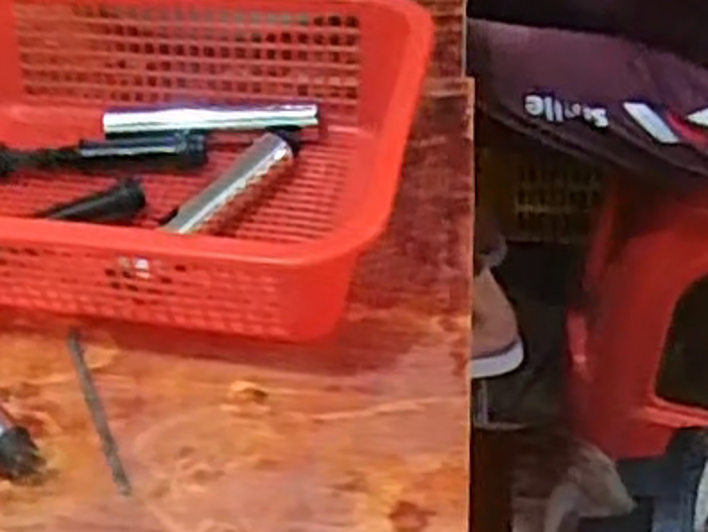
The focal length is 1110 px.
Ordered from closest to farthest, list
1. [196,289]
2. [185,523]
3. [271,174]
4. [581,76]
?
[185,523]
[196,289]
[271,174]
[581,76]

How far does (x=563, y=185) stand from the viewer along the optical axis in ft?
4.608

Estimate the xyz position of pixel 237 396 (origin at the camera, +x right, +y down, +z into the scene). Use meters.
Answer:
(-0.059, 0.066, 0.564)

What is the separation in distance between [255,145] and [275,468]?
230 mm

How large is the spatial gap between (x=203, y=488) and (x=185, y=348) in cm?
9.5

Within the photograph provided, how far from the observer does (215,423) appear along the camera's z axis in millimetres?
553

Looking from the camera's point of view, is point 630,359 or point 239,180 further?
point 630,359

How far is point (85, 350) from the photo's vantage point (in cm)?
58.9

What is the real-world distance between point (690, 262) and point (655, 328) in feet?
0.292

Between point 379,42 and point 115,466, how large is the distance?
305 mm

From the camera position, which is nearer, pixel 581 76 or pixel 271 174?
pixel 271 174

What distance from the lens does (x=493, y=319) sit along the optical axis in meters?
1.224

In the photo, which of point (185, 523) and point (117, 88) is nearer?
point (185, 523)

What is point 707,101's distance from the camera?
0.900 metres

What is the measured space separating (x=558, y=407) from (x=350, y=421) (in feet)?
2.706

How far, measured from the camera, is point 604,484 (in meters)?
0.869

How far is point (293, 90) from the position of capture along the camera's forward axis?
2.274 ft

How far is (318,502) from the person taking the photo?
1.694 feet

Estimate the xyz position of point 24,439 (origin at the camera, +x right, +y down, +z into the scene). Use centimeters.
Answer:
(-15.7, 8.3, 52.2)

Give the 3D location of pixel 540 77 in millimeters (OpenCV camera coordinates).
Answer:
(154, -158, 941)

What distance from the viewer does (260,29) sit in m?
0.684

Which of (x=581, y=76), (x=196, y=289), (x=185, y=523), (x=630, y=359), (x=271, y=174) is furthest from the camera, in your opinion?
(x=630, y=359)

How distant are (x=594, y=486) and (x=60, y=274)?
0.468m
